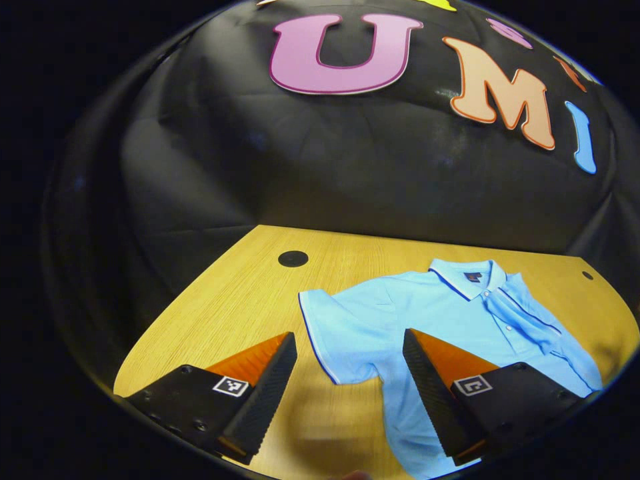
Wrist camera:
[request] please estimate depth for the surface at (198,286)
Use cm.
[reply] 29.5 cm
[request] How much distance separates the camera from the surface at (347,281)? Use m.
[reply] 0.315 m
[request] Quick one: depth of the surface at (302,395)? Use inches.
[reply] 5.8 in
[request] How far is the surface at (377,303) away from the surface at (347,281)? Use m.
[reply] 0.066 m
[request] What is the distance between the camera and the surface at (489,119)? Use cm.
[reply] 25.9 cm
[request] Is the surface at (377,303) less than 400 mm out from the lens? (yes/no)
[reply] Yes
